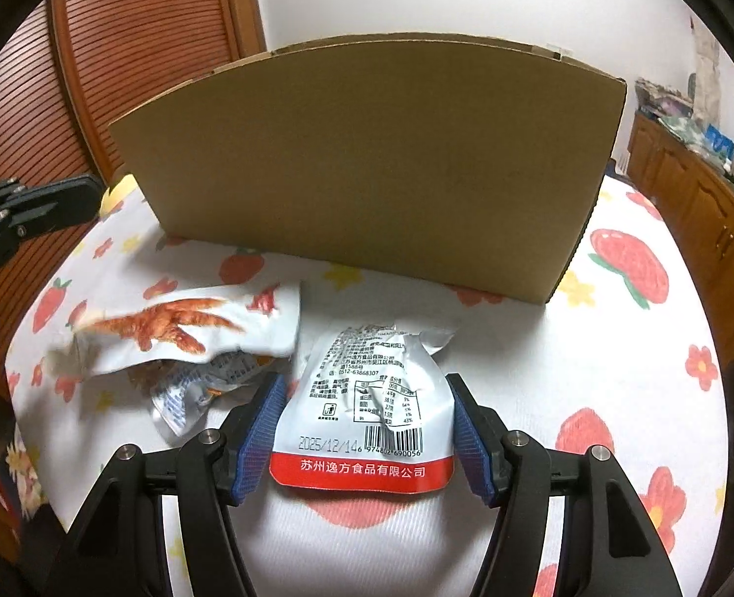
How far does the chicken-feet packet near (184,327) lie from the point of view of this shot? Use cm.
12.6 cm
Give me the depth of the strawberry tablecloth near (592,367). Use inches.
4.7 in
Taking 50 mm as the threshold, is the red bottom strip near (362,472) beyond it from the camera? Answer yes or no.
Yes
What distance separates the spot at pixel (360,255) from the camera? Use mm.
168 mm
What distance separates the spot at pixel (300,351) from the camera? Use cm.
14.6 cm
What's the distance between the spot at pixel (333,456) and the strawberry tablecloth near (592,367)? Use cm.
13.1 cm
